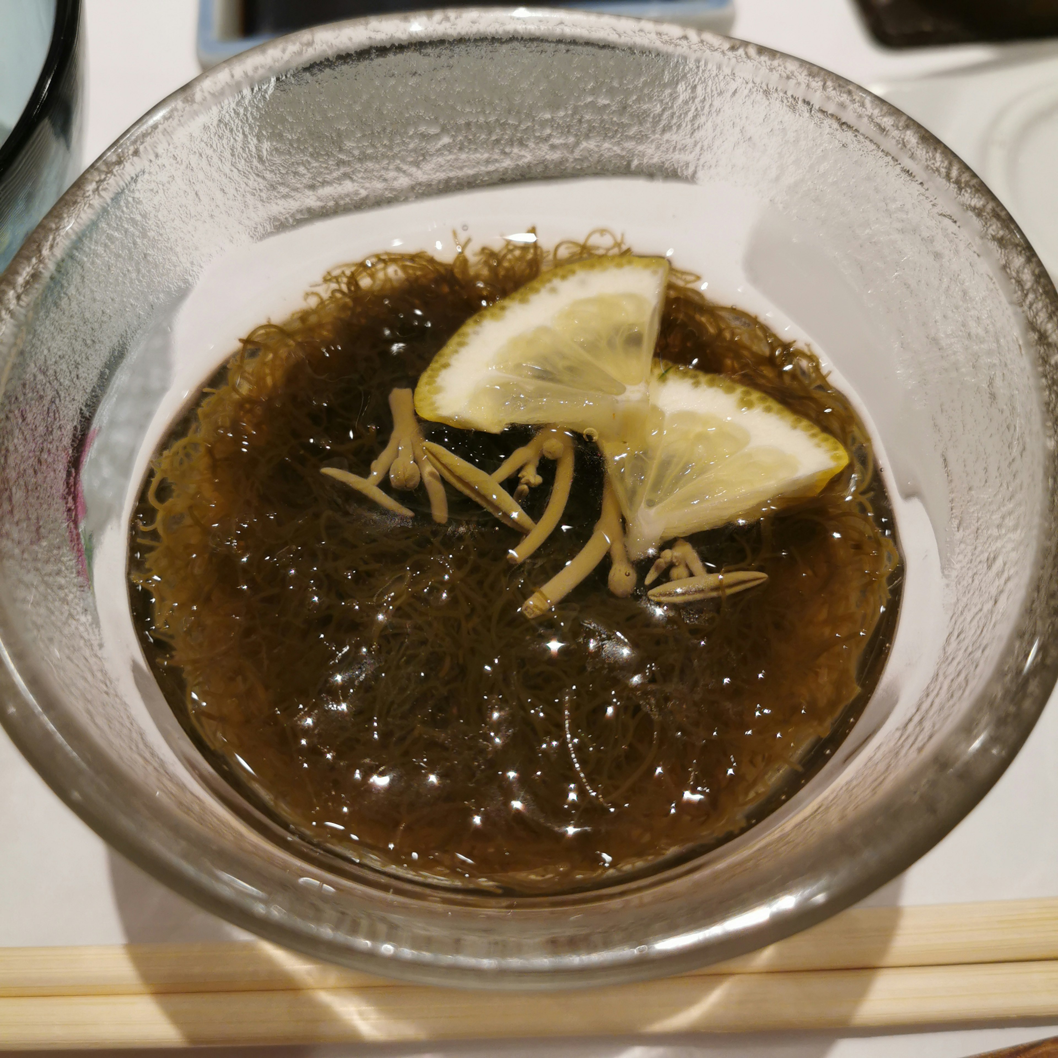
Determine the physical width of the brown broth seen at x=441, y=629. Answer in a sentence.
To grasp the brown broth seen at x=441, y=629, the gripper must open about 8.0 cm.
Let me know the depth of the ginger sprout stem seen at x=582, y=556. Answer in a sentence.
The ginger sprout stem seen at x=582, y=556 lies at roughly 13.8 cm from the camera.
From the camera, how far is the brown broth seen at x=441, y=629? Answer in a sentence.
The brown broth seen at x=441, y=629 lies at roughly 13.7 cm from the camera.
How far is it from the lemon pulp segment seen at x=555, y=352 over to the ginger sprout stem seen at x=582, y=556? Answer in a sentence.
The segment joining the lemon pulp segment seen at x=555, y=352 and the ginger sprout stem seen at x=582, y=556 has a length of 2.3 cm.
